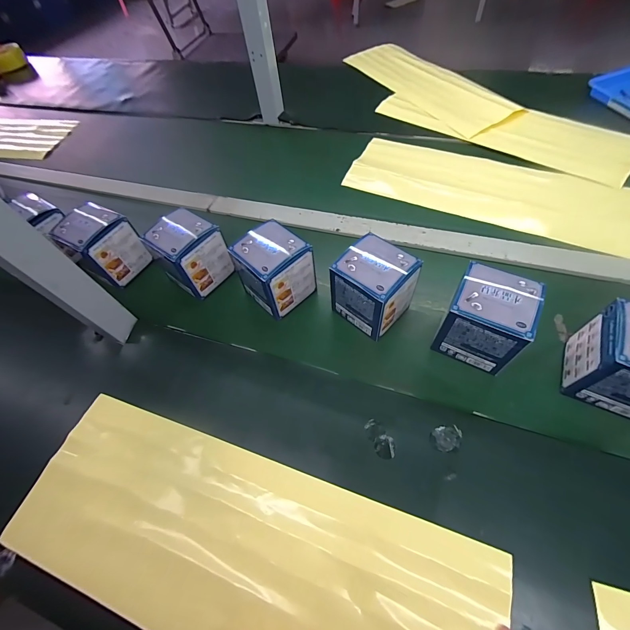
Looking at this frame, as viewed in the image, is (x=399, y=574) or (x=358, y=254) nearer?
(x=399, y=574)

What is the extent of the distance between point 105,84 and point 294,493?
136.0 centimetres

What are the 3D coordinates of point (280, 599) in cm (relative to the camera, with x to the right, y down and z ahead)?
(-3.2, 25.7, 28.0)

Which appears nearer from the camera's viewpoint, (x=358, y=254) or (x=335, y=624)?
(x=335, y=624)

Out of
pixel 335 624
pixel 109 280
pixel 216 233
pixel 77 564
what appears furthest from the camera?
pixel 109 280

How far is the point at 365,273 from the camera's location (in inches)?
14.28

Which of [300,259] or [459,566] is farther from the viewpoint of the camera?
[300,259]

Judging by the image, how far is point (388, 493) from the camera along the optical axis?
32.6cm

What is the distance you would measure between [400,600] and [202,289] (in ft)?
1.40

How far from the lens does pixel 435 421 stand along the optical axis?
0.35 m

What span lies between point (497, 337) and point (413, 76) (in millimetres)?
759

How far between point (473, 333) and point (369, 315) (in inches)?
4.60

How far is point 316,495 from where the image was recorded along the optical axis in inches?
12.84

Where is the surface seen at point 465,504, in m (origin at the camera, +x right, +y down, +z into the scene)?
(0.150, 0.190, 0.309)

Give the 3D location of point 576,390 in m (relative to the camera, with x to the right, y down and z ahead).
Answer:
(0.292, 0.084, 0.346)

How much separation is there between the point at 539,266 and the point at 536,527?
1.136 feet

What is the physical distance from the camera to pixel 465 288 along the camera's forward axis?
1.113 ft

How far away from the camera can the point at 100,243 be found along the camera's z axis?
1.469ft

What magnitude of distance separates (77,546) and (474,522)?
40.5 cm

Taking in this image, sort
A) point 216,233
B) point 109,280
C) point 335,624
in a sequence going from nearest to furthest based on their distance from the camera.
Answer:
point 335,624
point 216,233
point 109,280

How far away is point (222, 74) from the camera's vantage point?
1.21 meters

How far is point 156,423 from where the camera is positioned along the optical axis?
37.6 centimetres

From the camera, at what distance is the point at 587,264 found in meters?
0.45
